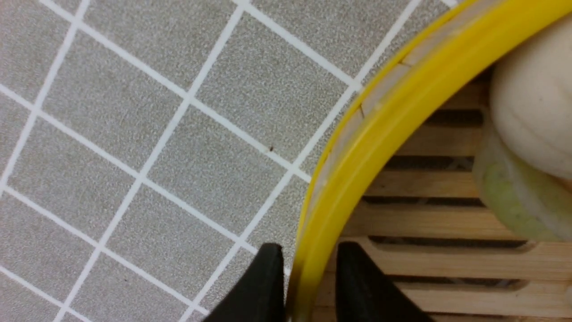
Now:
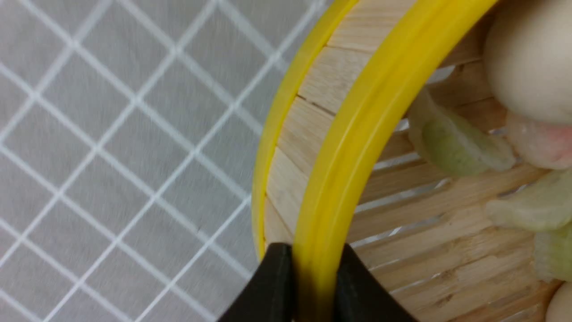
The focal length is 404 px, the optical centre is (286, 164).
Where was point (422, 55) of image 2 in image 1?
moved
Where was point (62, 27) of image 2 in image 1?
out of view
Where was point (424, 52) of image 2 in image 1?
moved
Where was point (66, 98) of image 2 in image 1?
out of view
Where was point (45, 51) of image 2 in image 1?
out of view
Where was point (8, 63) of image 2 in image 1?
out of view
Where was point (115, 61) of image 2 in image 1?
out of view
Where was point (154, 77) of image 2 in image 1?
out of view
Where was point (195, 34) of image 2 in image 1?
out of view
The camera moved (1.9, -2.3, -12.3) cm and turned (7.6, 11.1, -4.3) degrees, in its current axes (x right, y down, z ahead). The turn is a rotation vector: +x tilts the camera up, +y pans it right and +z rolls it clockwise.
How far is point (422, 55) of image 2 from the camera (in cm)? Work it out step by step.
Match in image 1: it moved, so can't triangulate
Depth ≈ 7.7 cm
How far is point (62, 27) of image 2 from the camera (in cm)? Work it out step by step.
Match in image 1: out of view, so can't triangulate
Depth ≈ 21.4 cm
